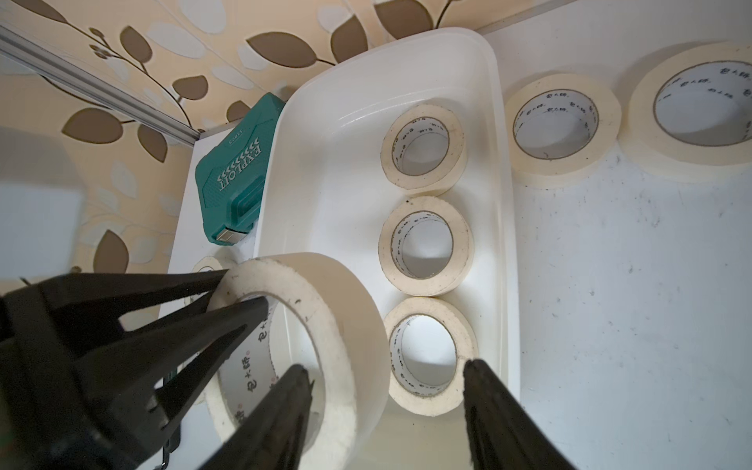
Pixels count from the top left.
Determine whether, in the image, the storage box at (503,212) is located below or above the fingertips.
above

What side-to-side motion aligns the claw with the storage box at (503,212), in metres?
0.112 to the right

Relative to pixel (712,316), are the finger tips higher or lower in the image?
lower

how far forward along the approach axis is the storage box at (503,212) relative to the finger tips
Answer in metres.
0.159

